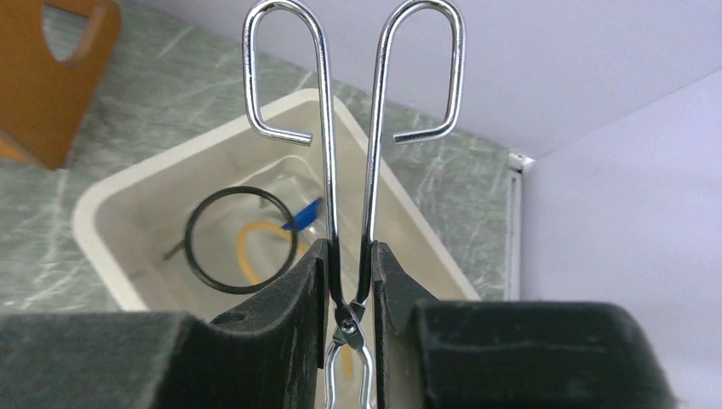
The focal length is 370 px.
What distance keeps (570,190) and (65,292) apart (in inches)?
23.71

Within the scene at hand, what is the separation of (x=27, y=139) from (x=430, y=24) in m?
0.381

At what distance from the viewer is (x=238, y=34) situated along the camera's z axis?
44.8cm

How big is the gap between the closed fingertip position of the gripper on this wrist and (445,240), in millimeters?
363

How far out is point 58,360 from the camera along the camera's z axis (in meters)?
0.032

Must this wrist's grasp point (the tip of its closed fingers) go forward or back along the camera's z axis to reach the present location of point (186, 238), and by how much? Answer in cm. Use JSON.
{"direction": "forward", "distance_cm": 11.3}

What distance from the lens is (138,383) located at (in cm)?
3.0

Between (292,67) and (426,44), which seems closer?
(426,44)

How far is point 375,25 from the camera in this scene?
1.338ft

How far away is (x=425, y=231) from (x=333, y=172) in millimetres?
184

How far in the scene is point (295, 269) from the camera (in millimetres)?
110

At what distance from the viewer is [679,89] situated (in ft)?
1.365

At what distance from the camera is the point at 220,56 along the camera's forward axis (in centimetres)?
44.4

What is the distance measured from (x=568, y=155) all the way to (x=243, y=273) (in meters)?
0.479

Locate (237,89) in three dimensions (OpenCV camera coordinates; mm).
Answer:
(-157, -136, 442)

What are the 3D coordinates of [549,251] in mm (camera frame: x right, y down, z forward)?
(262, 70, 529)

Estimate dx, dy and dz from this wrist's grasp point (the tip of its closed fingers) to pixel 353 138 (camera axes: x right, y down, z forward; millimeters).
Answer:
(-6, -75, 173)

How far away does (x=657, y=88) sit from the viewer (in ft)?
1.380

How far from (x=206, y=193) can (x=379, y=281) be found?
0.939ft

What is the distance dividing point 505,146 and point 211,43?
1.452ft

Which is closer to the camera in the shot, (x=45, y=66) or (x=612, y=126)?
(x=45, y=66)

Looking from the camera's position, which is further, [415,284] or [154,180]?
[154,180]

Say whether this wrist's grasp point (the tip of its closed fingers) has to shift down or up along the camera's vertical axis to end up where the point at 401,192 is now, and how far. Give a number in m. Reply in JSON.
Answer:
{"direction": "up", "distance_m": 0.027}

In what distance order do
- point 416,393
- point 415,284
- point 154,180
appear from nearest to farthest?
point 416,393 → point 415,284 → point 154,180

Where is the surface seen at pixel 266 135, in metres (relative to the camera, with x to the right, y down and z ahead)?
(-0.038, -0.025, 0.139)

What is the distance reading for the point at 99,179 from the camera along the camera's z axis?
362mm

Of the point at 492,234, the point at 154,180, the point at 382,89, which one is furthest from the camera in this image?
the point at 492,234
